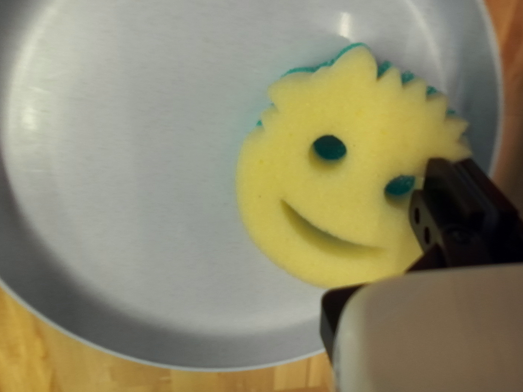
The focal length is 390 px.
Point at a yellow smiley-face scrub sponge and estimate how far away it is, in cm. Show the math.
Position in the image: (297, 167)
Opposite edges: (293, 276), (395, 68)
Span in the image = sqrt((395 - 293)**2 + (276 - 68)**2) = 232 px
Real span ~ 9.6 cm
Depth = focal length * real span / span in the image = 390 * 9.6 / 232 = 16.1 cm
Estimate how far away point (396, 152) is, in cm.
15.2
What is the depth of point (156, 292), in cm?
22.4
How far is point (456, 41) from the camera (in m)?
0.179
